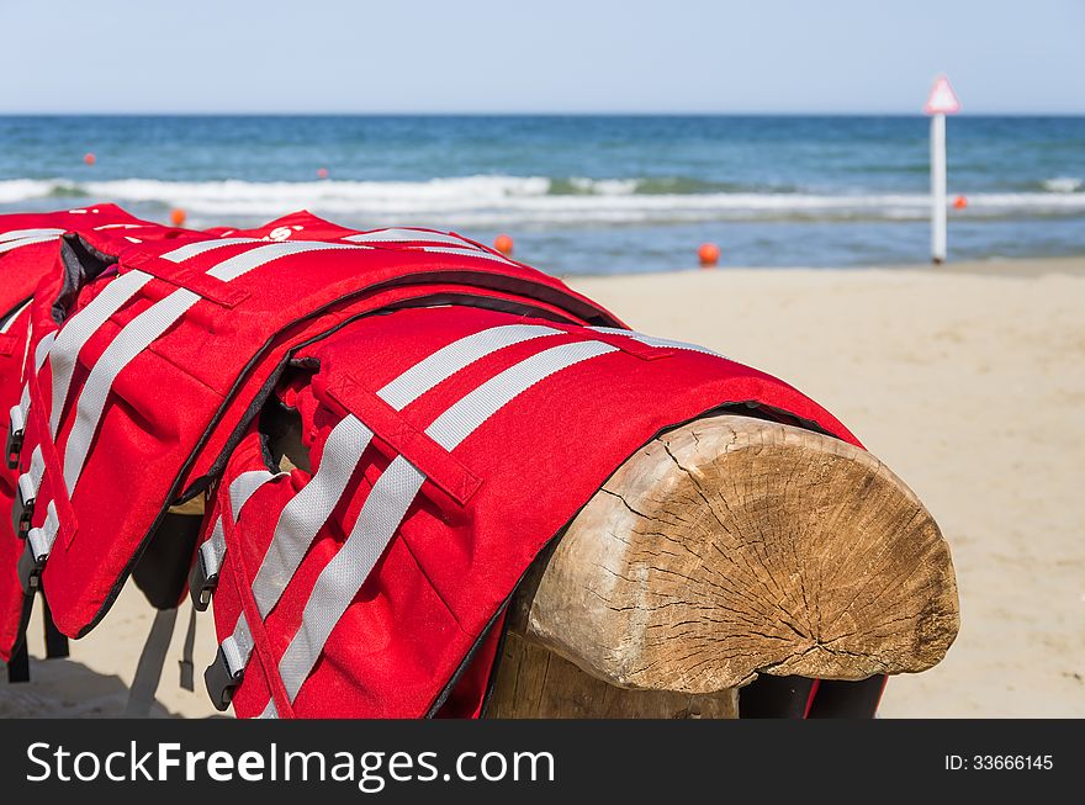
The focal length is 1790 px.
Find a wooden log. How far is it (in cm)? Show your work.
Pixel: (742, 567)
Opposite edges: (524, 582), (946, 552)
Size in pixels = sqrt((946 - 524)**2 + (582 - 552)**2) = 423 px
Actual size ~ 30.4 cm
Depth = focal length * actual size / size in pixels = 1790 * 30.4 / 423 = 128.6 cm
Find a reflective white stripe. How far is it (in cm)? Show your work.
Pixel: (400, 502)
Opposite edges: (279, 672), (577, 342)
Size in pixels = sqrt((577 - 279)**2 + (672 - 342)**2) = 445 px
Actual size ~ 33.8 cm
Depth = focal length * actual size / size in pixels = 1790 * 33.8 / 445 = 136.0 cm
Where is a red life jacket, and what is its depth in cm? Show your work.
Pixel: (432, 494)
Opposite edges: (210, 672), (668, 342)
Size in pixels = sqrt((668 - 210)**2 + (672 - 342)**2) = 565 px
Actual size ~ 42.9 cm
Depth = focal length * actual size / size in pixels = 1790 * 42.9 / 565 = 135.9 cm
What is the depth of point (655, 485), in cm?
124.7
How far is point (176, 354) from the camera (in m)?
1.591
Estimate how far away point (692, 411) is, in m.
1.283
